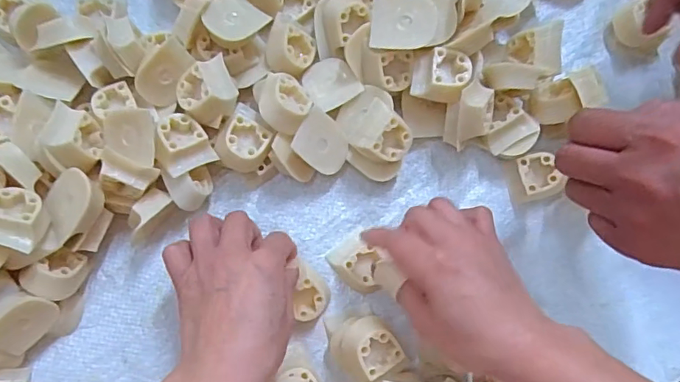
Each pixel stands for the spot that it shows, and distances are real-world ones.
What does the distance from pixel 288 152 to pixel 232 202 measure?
0.208ft

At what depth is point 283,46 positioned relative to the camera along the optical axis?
1.230ft

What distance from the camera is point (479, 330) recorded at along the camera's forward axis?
10.78 inches

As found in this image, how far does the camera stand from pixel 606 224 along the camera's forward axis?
12.05 inches

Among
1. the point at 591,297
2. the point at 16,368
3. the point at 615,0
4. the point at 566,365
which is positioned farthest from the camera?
the point at 615,0

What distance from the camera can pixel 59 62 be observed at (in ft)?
1.221

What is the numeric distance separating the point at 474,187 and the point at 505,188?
0.083ft

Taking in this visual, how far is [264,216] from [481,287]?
17.7cm

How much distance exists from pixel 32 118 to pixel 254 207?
170 millimetres

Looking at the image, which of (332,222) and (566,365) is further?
(332,222)

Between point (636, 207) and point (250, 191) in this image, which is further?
point (250, 191)

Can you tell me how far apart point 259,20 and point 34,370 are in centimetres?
31.0

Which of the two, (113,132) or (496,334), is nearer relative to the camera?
(496,334)

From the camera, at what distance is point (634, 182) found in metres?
0.271

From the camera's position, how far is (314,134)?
36.5cm

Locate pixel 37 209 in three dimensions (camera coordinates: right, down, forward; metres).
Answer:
(-0.197, 0.012, 0.305)

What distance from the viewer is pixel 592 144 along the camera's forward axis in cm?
29.5

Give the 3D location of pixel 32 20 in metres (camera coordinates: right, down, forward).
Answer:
(-0.224, -0.124, 0.346)

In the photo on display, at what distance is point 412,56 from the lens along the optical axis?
377 millimetres

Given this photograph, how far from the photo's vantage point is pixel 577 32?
43.7cm

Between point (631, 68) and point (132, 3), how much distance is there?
42.4 centimetres

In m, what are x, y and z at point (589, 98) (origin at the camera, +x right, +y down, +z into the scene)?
(0.179, -0.066, 0.366)

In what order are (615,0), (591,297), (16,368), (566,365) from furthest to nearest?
(615,0)
(591,297)
(16,368)
(566,365)
